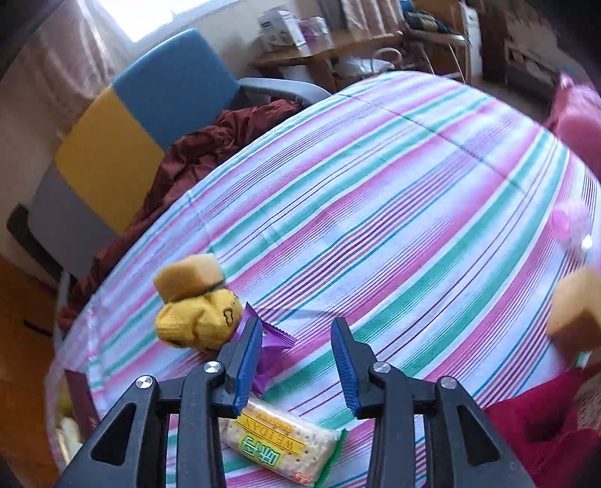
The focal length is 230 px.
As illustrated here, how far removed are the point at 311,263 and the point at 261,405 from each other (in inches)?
5.14

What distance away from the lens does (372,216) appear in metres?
0.209

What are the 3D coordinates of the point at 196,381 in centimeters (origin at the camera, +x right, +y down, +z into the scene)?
(-3.3, 4.0, 6.5)

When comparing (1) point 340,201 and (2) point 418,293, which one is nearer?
(2) point 418,293

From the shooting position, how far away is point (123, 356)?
24.6 cm

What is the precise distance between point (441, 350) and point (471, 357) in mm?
26

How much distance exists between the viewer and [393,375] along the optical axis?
0.070 m

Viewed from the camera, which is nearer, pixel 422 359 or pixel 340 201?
pixel 422 359

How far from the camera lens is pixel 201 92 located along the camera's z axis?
0.612 meters

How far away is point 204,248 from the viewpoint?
0.904 ft

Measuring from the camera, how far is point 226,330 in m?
0.170

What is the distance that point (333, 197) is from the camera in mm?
236

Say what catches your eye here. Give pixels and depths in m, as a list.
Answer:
- purple wrapper (271, 349): 0.162 m
- yellow sponge (188, 278): 0.185 m
- striped worktop (394, 195): 0.209 m
- cracker packet (278, 447): 0.124 m

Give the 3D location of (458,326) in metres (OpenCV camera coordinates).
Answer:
(0.121, 0.048, 0.136)

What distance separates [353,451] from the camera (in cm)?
12.2

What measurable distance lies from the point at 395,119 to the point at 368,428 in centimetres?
36.3

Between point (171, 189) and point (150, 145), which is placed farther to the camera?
point (150, 145)

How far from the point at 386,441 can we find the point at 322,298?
0.486 feet
